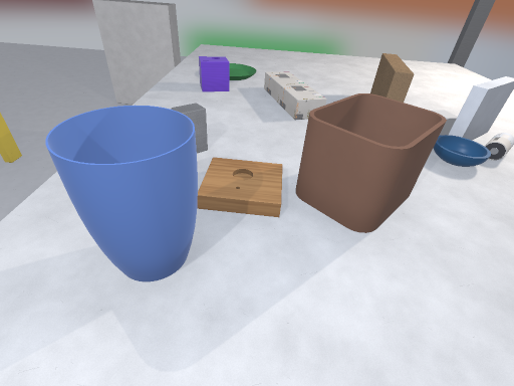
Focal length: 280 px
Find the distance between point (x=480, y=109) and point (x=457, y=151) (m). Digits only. 0.077
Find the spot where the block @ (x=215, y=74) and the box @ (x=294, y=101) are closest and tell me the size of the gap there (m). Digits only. 0.094
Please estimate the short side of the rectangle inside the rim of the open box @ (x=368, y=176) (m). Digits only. 0.106
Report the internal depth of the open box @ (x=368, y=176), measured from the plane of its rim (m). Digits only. 0.103
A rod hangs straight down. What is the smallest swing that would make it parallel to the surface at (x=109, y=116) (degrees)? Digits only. 0
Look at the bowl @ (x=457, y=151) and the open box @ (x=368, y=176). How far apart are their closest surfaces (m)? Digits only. 0.111
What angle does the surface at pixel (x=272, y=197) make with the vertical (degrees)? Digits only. 89
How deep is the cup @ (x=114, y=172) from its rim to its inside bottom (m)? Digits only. 0.124
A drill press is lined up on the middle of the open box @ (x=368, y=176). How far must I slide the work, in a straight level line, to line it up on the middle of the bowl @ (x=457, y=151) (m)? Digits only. 0.231
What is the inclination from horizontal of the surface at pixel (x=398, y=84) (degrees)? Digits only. 90
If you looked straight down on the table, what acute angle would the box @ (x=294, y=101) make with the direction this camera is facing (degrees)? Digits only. 19
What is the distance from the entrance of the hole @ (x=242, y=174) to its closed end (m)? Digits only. 0.007
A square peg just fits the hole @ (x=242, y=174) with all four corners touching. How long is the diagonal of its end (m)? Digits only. 0.027
